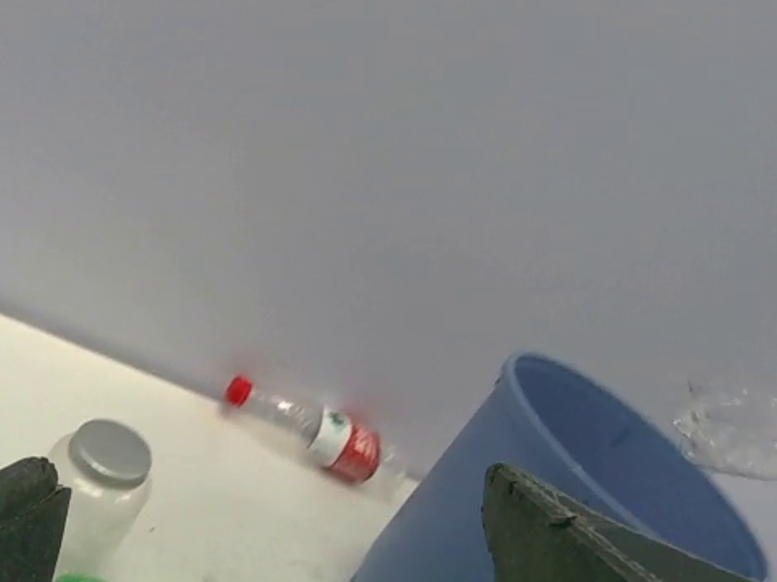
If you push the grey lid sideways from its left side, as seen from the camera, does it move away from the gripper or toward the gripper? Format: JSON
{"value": "toward the gripper"}

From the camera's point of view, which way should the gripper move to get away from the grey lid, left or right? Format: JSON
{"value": "right"}

